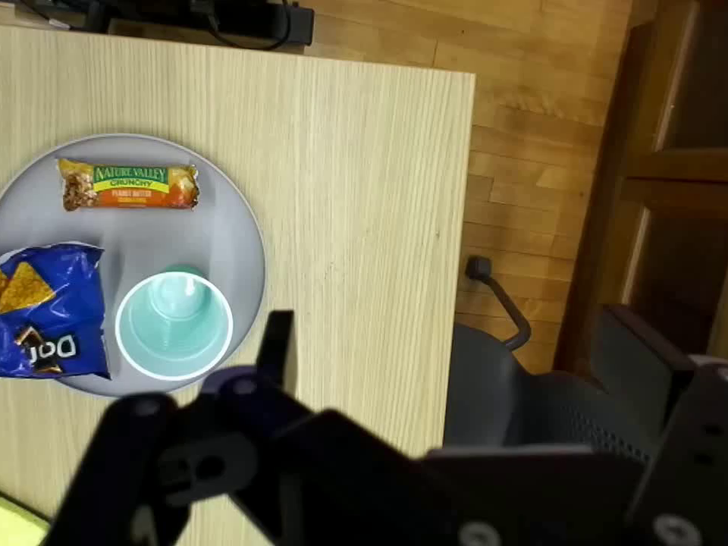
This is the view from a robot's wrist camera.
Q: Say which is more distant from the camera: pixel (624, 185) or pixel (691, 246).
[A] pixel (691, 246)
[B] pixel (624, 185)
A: B
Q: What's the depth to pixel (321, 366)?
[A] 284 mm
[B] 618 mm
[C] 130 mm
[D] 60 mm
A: B
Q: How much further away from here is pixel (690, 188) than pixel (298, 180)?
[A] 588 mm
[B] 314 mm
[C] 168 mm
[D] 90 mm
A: A
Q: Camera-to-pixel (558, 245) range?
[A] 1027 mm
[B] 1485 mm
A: B
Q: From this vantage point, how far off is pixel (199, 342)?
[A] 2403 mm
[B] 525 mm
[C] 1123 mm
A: B
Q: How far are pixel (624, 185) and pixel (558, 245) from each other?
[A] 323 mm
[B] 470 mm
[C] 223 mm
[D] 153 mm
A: C
